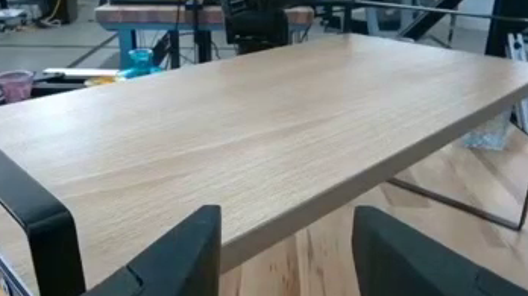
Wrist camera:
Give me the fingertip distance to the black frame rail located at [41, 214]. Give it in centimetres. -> 5.8 centimetres
